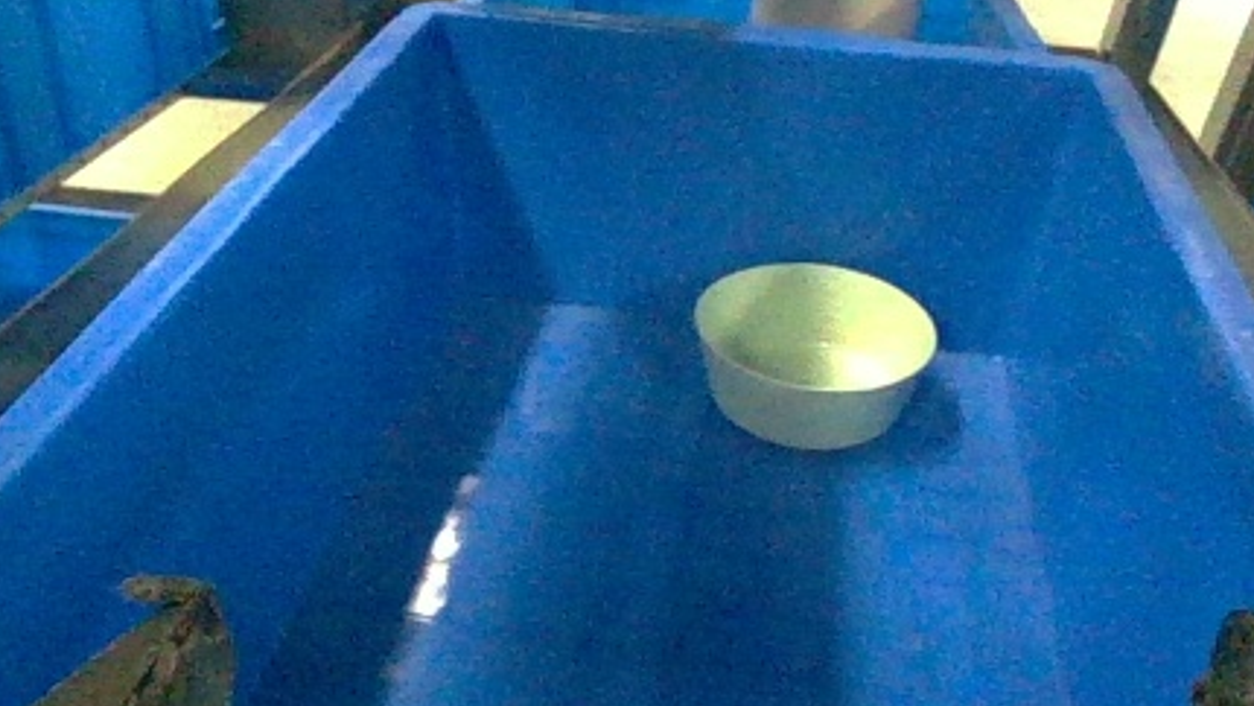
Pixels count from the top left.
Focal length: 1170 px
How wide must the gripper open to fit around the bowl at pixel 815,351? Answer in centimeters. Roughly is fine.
11 cm.
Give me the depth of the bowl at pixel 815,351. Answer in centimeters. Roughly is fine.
64 cm.
